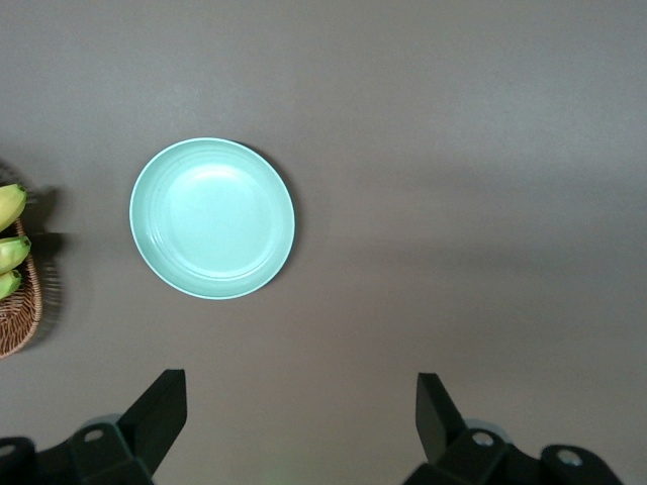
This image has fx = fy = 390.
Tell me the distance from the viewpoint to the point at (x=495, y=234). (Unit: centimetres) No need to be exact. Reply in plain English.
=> About 50 cm.
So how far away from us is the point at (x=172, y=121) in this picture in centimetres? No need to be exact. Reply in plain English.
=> Depth: 46 cm.
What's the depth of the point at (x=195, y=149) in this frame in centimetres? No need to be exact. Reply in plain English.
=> The camera is 46 cm from the point at (x=195, y=149).
